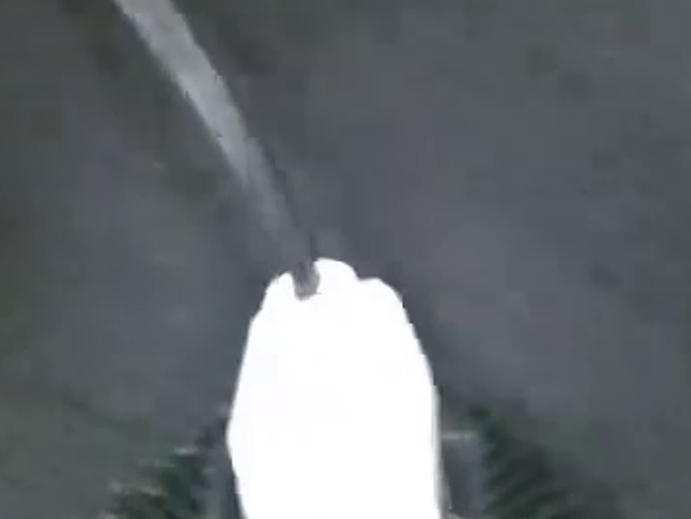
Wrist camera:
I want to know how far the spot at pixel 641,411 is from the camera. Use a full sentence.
Relative to the camera, the spot at pixel 641,411 sits at a depth of 12.6 centimeters.

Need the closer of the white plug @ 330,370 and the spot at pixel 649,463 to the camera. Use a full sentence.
The nearer to the camera, of the white plug @ 330,370 and the spot at pixel 649,463, is the white plug @ 330,370.

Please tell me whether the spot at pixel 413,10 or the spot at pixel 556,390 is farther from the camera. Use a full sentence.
Of the spot at pixel 413,10 and the spot at pixel 556,390, the more distant from the viewpoint is the spot at pixel 556,390.

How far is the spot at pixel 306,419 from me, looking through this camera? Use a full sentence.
The distance from the camera to the spot at pixel 306,419 is 10.9 centimeters.

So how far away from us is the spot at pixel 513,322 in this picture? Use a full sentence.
Along the camera's viewing axis, the spot at pixel 513,322 is 12.1 centimeters out.

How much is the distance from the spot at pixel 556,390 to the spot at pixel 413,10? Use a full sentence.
In the real scene, the spot at pixel 556,390 and the spot at pixel 413,10 are separated by 5.7 centimeters, point to point.

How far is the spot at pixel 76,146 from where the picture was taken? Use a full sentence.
The spot at pixel 76,146 is at a depth of 11.4 centimeters.

